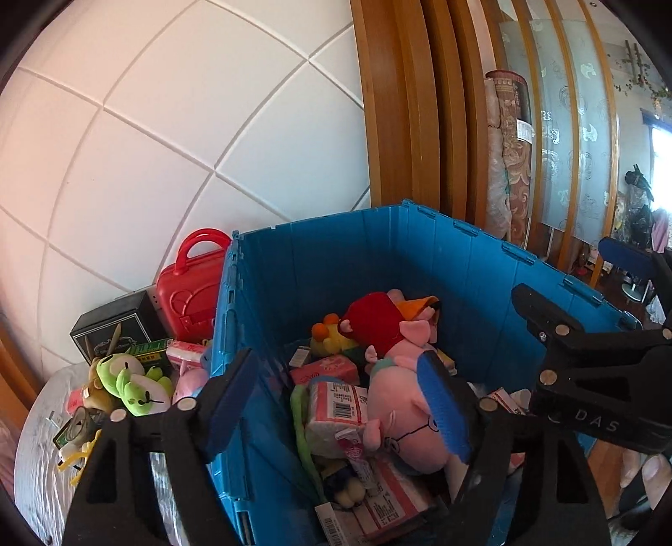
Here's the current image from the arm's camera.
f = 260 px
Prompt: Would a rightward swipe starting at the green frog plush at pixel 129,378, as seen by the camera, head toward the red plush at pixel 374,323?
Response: yes

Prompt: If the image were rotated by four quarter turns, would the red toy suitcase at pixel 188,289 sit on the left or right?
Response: left

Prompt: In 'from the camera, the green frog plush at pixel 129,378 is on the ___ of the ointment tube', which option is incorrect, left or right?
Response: right

